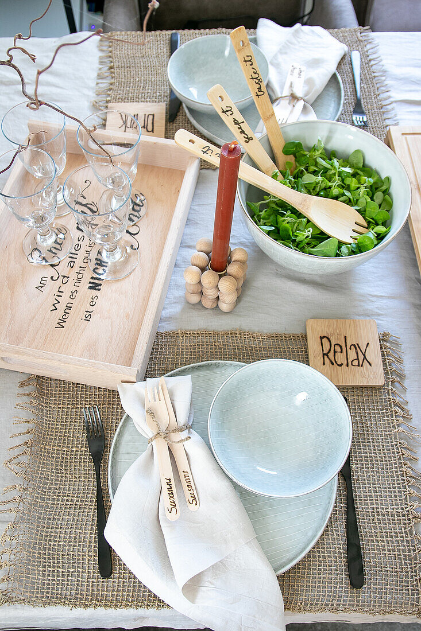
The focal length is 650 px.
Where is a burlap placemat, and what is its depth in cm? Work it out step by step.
Location: (155, 84)
Endpoints: (99, 69), (382, 82)
Size in pixels = sqrt((382 - 99)^2 + (82 - 69)^2) = 283 px
Real size ≈ 46.7 cm
Distance = focal length * real size / size in pixels = 650 * 46.7 / 283 = 107.3 cm
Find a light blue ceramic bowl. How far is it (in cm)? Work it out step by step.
Location: (343, 150)
Endpoints: (271, 258), (380, 140)
Size in pixels = sqrt((380 - 271)^2 + (258 - 140)^2) = 161 px
Real size ≈ 20.7 cm
Distance = focal length * real size / size in pixels = 650 * 20.7 / 161 = 83.6 cm
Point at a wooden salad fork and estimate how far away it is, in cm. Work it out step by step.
Location: (305, 203)
Endpoints: (176, 135), (365, 232)
Size in pixels = sqrt((365 - 176)^2 + (232 - 135)^2) = 212 px
Real size ≈ 26.4 cm
Distance = focal length * real size / size in pixels = 650 * 26.4 / 212 = 80.9 cm
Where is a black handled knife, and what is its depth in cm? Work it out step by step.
Location: (352, 531)
Endpoints: (346, 401), (358, 588)
Size in pixels = sqrt((358 - 346)^2 + (588 - 401)^2) = 187 px
Real size ≈ 20.5 cm
Distance = focal length * real size / size in pixels = 650 * 20.5 / 187 = 71.3 cm
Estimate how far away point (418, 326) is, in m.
0.857
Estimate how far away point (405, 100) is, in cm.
104.5
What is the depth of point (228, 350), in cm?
82.7
